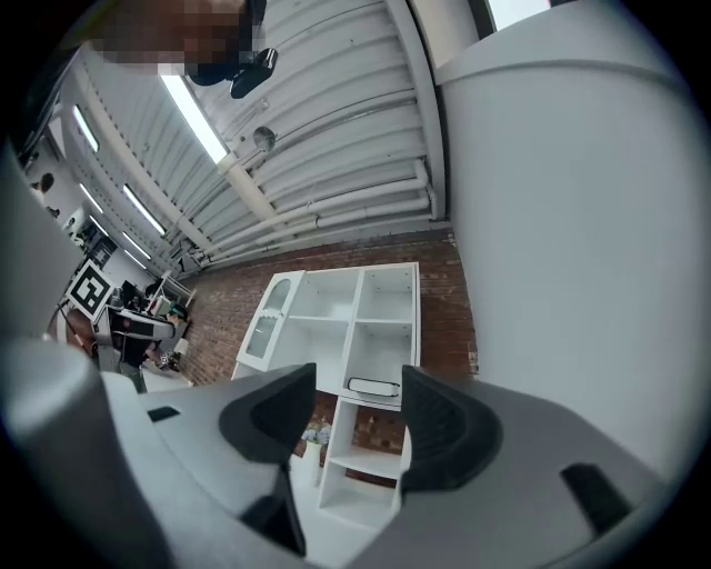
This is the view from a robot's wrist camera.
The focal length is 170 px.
Let me know how far beyond the surface at [453, 137] the surface at [332, 180] sits along the viewing direction. In feet, please.
Answer: 2.4 ft
I'd like the distance from the camera to the surface at [391, 236]. In feet, please.
Answer: 5.0 ft
how far away is the surface at [391, 236] from the surface at [326, 230]
In feet, please.
Answer: 2.1 ft
Which one is closer up, the surface at [411, 275] or the surface at [326, 230]?
Answer: the surface at [411, 275]
If I'm looking through this camera, how far away is the surface at [284, 232] (feet)?
Answer: 5.5 ft
